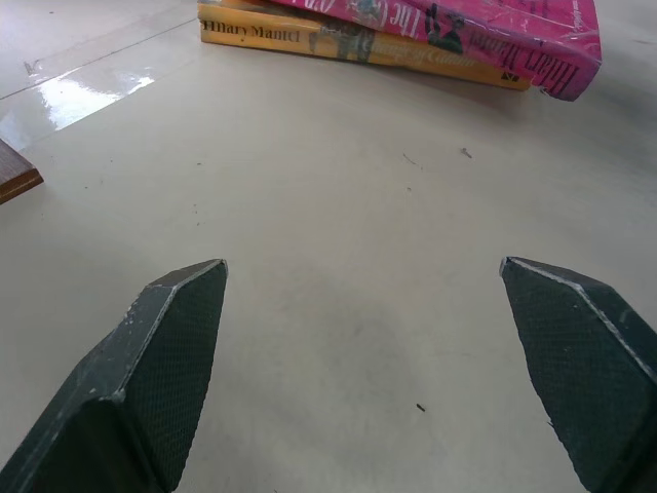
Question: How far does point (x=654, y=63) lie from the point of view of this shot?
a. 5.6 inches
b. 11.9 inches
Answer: b.

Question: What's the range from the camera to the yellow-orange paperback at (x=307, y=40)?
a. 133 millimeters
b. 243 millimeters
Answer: b.

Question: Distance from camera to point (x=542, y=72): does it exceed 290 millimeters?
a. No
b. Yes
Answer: a.

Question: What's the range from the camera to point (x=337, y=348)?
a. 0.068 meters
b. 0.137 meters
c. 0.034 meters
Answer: b.

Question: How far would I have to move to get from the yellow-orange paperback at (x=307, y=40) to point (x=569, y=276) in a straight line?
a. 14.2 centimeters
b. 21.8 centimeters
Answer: b.

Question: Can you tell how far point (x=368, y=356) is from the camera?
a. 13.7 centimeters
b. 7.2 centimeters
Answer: a.

